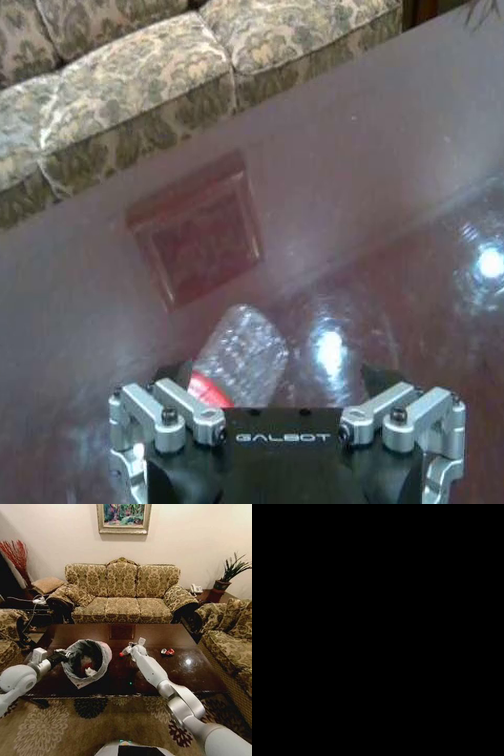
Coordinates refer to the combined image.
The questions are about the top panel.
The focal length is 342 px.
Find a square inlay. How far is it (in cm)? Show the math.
Pixel: (194, 226)
Edge pixels: (148, 260), (253, 204)
Span in pixels = √((253 − 148)² + (260 − 204)²) = 119 px
Actual span ≈ 15.8 cm
Depth = focal length × actual span / span in pixels = 342 × 15.8 / 119 = 45.4 cm
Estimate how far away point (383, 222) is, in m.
0.414
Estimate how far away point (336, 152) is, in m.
0.516
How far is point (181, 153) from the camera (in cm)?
62.0
